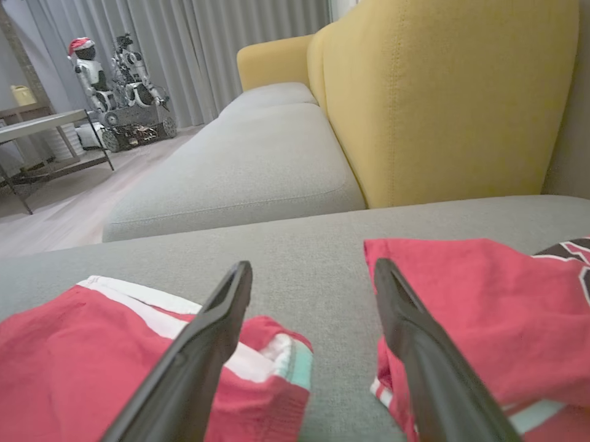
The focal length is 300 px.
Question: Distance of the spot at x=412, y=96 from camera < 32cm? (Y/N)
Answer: N

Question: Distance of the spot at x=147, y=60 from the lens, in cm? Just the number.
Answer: 339.2

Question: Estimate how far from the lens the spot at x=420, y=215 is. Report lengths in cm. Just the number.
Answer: 38.6

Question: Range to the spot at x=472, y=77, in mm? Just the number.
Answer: 434

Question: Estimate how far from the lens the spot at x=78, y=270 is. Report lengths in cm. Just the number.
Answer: 38.8

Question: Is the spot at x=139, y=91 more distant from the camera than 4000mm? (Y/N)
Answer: N

